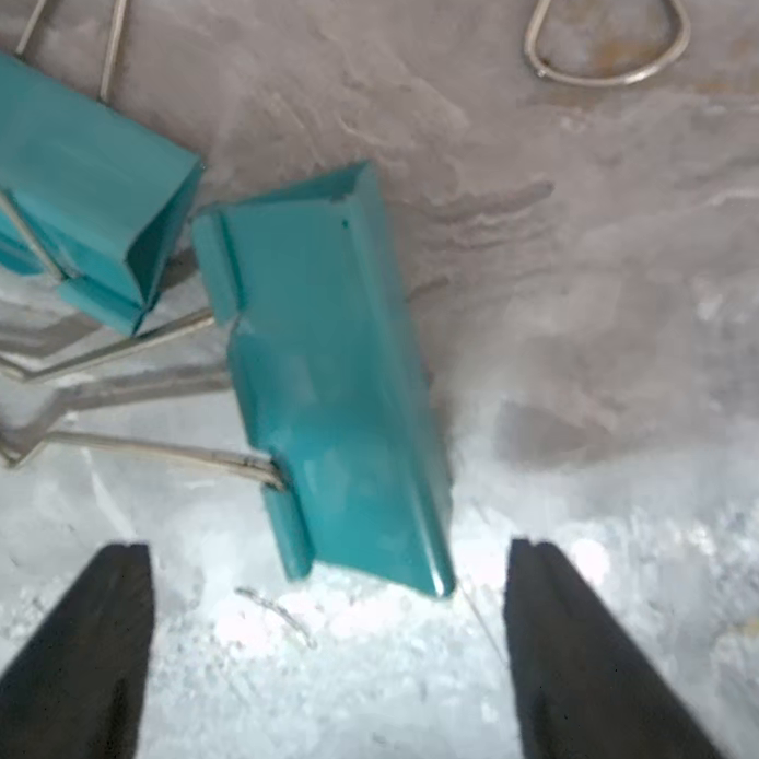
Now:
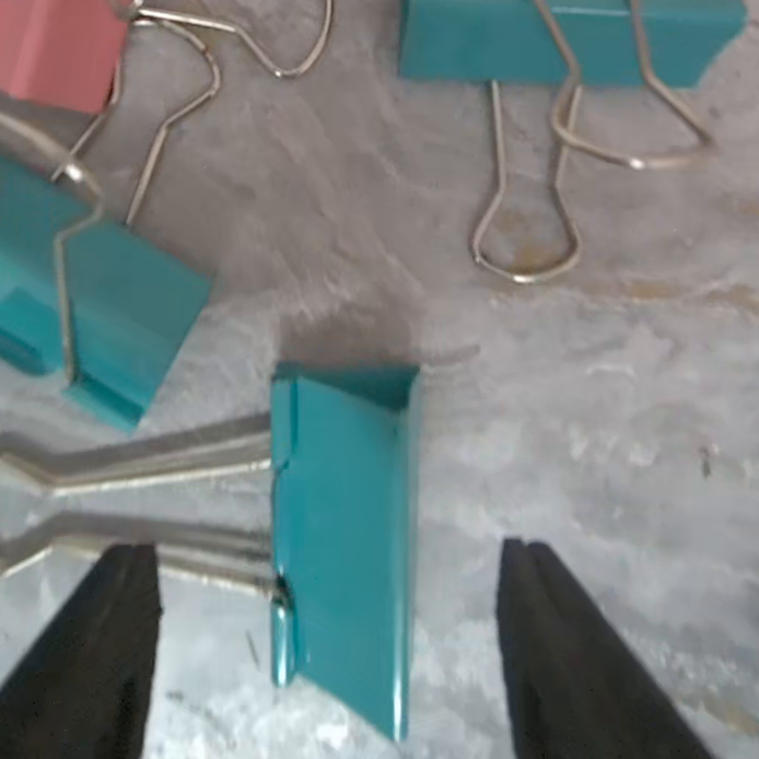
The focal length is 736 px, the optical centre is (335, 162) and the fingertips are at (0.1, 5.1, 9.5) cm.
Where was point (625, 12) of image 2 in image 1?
out of view
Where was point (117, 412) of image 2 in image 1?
[112, 310]
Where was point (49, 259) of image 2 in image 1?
out of view
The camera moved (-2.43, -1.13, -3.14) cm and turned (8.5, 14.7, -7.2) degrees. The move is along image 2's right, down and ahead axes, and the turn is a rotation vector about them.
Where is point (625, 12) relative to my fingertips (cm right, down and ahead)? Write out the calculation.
Same point in image 1: out of view, so can't triangulate
Depth by eye: about 11.5 cm
Right of the camera = (x - centre x) * depth / focal length = (625 - 335) * 11.5 / 736 = 4.5 cm
Down from the camera = (y - centre y) * depth / focal length = (12 - 162) * 11.5 / 736 = -2.3 cm
Offset = (right, down, depth) - fingertips = (4.5, -2.3, 11.5) - (0.1, 5.1, 9.5) = (4.4, -7.4, 2.0) cm
Between the fingers? no
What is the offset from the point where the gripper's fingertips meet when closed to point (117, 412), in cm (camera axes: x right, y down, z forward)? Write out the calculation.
Same point in image 1: (112, 310)
Lens distortion: small
With the camera's turn undone = (112, 310) rotated by (-8.5, -14.7, 7.2) degrees = (-161, 408)
Disparity in x = -161 - 117 = -278 px
Pixels from centre = -161 - 335 = -496 px
Depth = (focal length * move right - pixels from centre * move ahead) / disparity = (736 * (-2.43) - (-496) * (-3.14)) / (-278) = (-1788.48 - 1557.44) / (-278) = -3345.92 / (-278) = 12.0 cm
Right of the camera: about -3.6 cm
Down from the camera: about 3.8 cm
Offset = (right, down, depth) - fingertips = (-3.6, 3.8, 12.0) - (0.1, 5.1, 9.5) = (-3.7, -1.3, 2.5) cm
Between the fingers? no
